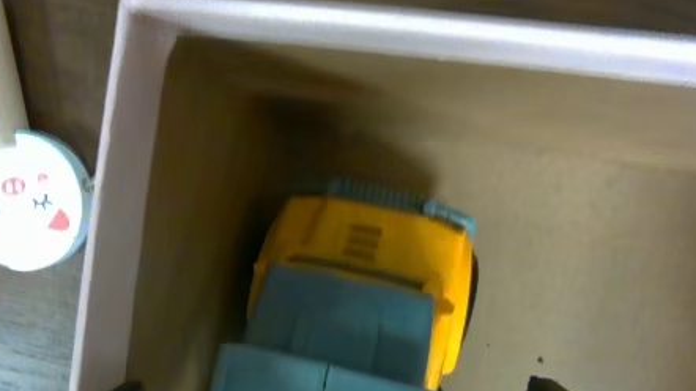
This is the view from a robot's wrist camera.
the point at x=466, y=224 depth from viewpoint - 14.6 centimeters
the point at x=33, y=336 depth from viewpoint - 19.1 centimeters
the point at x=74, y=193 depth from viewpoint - 18.3 centimeters
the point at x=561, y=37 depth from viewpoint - 7.9 centimeters
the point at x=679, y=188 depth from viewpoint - 16.6 centimeters
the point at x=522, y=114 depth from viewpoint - 12.9 centimeters
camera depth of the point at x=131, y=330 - 10.1 centimeters
